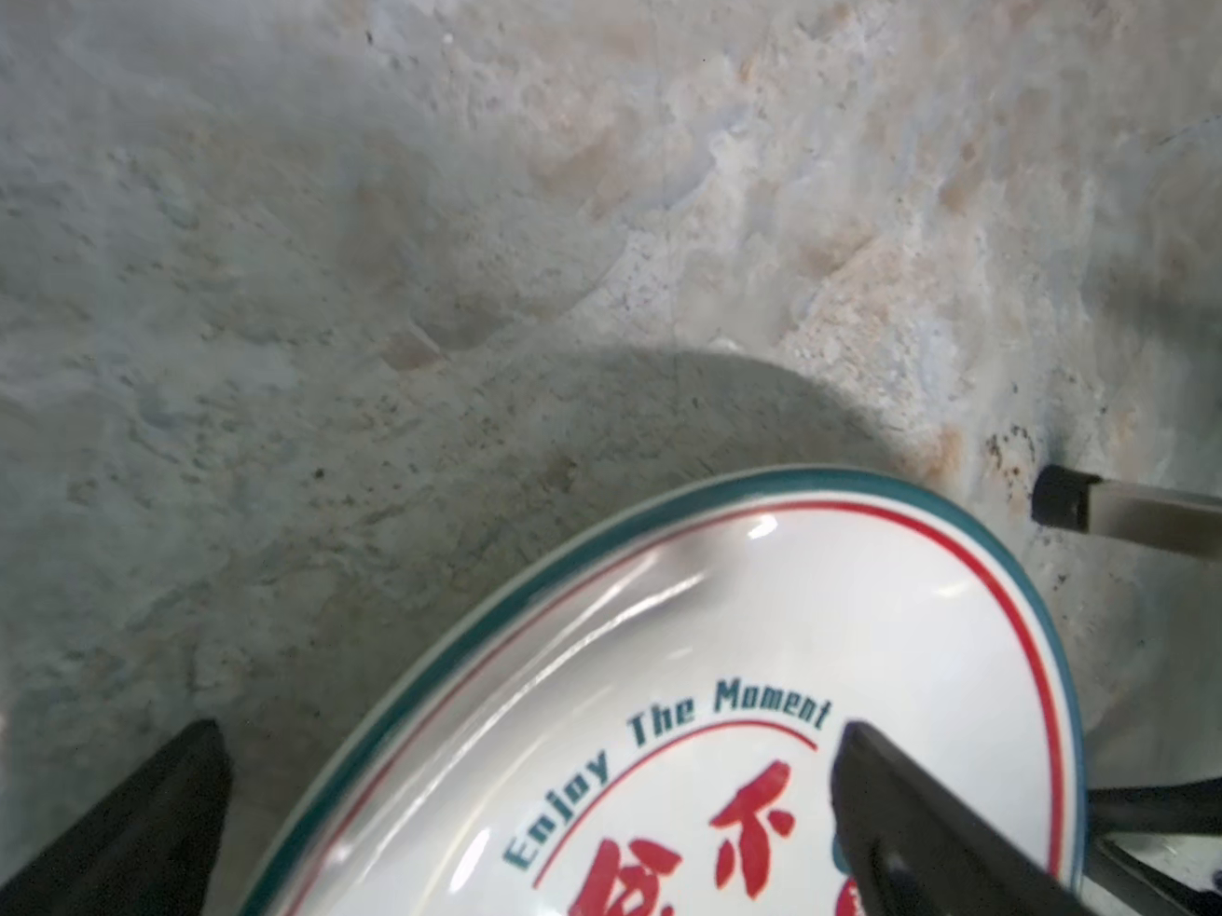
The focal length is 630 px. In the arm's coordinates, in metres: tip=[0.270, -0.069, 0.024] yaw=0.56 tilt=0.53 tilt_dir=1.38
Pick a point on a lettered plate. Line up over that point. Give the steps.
Lettered plate: at (583, 777)
Spot straight below the gripper: (506, 721)
Gap right in the picture ~ 0.016 m
Gap up in the picture ~ -0.015 m
Picture right, in the arm's axes = (cos(yaw), sin(yaw)) = (cos(0.56), sin(0.56)) = (0.847, 0.531)
Picture up, in the arm's axes = (-sin(yaw), cos(yaw)) = (-0.531, 0.847)
Move = gap right * picture right + gap up * picture up = 0.016 * (0.847, 0.531) + (-0.015) * (-0.531, 0.847) = (0.022, -0.004) m
New position = tip + move = (0.270, -0.069) + (0.022, -0.004) = (0.292, -0.073) m
Length of the move = sqrt(0.022**2 + (-0.004)**2) = 0.022 m
Already lined up (within 0.02 m)? 0.022 >= 0.02, so no
